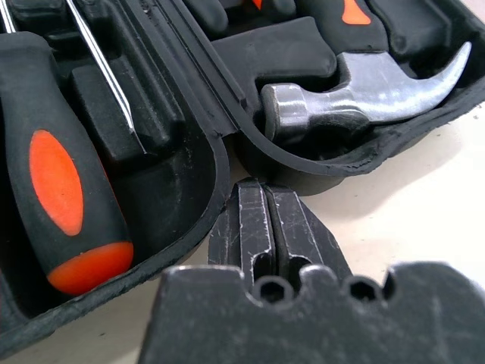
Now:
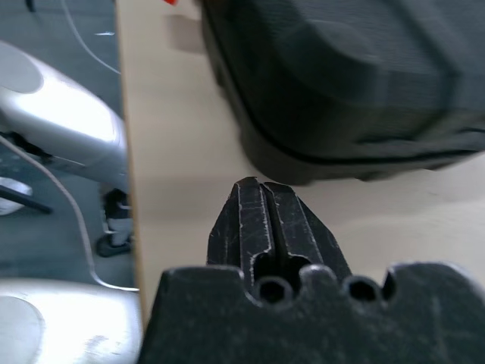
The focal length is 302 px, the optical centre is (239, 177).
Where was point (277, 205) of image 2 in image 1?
on the gripper
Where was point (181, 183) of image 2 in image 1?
out of view
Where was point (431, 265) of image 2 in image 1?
on the gripper
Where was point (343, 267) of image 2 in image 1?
on the gripper
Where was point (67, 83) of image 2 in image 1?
out of view
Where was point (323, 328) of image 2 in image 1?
on the gripper
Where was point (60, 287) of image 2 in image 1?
out of view
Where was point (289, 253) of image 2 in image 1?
on the gripper
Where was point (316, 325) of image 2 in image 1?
on the gripper
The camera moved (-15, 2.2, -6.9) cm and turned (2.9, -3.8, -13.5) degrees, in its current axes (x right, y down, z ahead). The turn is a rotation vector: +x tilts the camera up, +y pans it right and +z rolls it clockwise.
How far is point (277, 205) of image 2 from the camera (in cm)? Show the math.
In image 1: it moves with the camera, so can't triangulate
Estimated depth ≈ 8.1 cm
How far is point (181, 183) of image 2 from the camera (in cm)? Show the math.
In image 1: out of view, so can't triangulate
Estimated depth ≈ 13.8 cm
